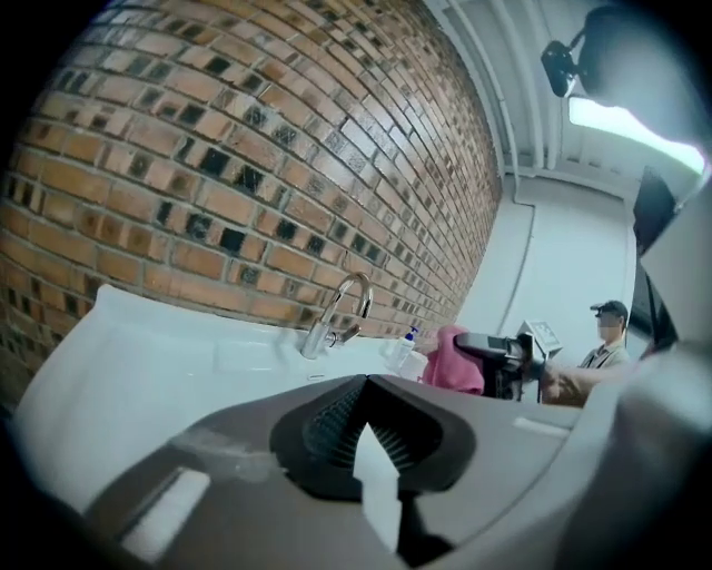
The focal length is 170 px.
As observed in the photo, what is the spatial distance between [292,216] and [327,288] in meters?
0.214

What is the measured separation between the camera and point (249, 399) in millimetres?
237

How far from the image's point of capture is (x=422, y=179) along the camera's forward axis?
0.531m

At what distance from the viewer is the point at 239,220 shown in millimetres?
280

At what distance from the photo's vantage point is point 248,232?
299 millimetres

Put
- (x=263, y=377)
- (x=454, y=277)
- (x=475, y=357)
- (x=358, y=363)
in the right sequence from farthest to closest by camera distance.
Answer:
(x=454, y=277) → (x=358, y=363) → (x=263, y=377) → (x=475, y=357)

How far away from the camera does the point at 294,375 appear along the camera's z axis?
0.340m

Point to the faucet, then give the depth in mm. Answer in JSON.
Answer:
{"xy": [316, 338], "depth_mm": 405}

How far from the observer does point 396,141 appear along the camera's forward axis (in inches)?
16.28

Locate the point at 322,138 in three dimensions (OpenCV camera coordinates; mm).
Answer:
(-85, -341, 302)

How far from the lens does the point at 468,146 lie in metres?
0.647

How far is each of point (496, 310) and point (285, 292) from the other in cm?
148.1

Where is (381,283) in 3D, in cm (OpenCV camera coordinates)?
(7.6, -1.7, 58.4)

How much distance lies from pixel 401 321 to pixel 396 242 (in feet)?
1.212

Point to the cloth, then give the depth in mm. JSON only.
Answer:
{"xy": [450, 363], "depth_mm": 210}

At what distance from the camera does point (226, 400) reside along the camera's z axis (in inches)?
8.23

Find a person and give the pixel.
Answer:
(606, 335)

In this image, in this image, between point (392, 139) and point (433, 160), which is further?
point (433, 160)

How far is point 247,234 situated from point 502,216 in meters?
1.885

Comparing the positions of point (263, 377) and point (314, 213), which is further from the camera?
point (314, 213)
